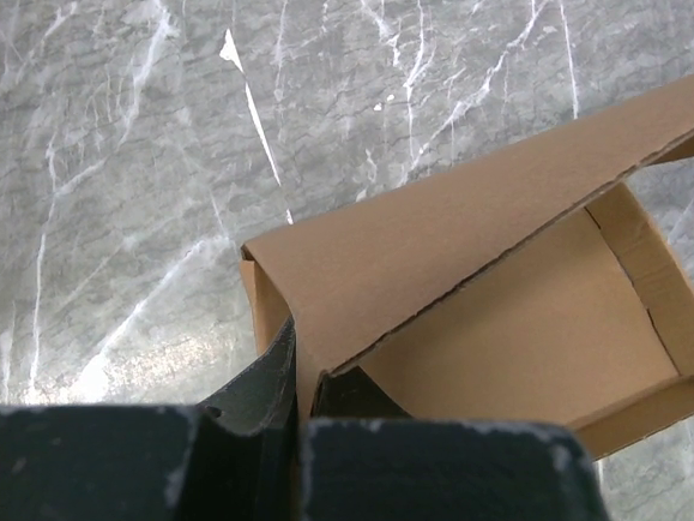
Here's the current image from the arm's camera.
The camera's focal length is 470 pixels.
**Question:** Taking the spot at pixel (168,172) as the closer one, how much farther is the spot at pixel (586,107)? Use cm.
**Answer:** Something like 5.1 centimeters.

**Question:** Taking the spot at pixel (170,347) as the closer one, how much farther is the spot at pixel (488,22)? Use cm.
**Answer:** Something like 7.6 centimeters.

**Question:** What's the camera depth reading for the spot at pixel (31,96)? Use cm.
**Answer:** I'd estimate 24.5 centimeters.

